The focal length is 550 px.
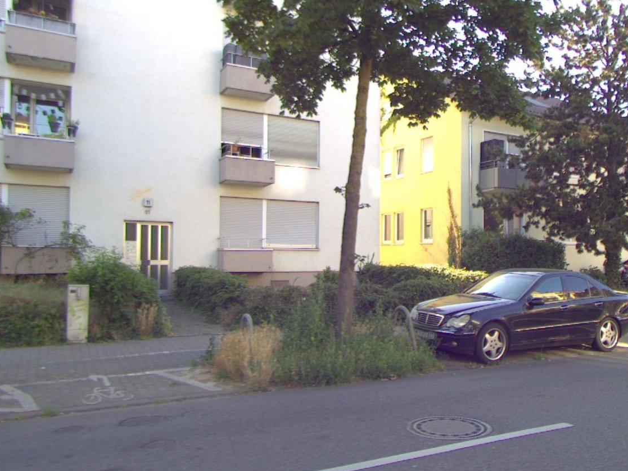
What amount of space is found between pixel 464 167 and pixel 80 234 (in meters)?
14.8

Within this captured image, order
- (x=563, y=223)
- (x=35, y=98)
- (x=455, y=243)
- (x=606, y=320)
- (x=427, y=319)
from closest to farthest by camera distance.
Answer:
1. (x=427, y=319)
2. (x=606, y=320)
3. (x=563, y=223)
4. (x=35, y=98)
5. (x=455, y=243)

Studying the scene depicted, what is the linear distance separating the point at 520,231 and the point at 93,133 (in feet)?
57.6

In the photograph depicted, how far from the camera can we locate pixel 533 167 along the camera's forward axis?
20610 mm

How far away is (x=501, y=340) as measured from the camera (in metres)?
8.42

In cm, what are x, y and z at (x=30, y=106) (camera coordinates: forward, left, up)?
(1765, 845, 373)

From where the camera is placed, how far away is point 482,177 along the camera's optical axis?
2276 centimetres

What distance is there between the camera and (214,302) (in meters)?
12.5

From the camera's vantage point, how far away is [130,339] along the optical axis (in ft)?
32.3

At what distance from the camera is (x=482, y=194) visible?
20.0 m

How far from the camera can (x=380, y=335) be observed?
26.6 ft

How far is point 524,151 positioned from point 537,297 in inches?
517

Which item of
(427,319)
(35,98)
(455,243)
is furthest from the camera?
(455,243)

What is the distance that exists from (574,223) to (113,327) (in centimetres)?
1439

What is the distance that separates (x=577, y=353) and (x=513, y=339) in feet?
4.13

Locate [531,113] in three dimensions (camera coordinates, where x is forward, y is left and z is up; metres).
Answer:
(8.83, -3.58, 1.93)

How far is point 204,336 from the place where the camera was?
10208 mm

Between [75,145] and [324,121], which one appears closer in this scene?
[75,145]

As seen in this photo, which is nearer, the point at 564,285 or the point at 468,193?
the point at 564,285

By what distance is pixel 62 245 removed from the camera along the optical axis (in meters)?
15.9

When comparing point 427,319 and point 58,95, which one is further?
point 58,95

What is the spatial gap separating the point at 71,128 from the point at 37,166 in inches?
53.3

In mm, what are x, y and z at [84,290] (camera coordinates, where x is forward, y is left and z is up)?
(10042, 3937, -918)
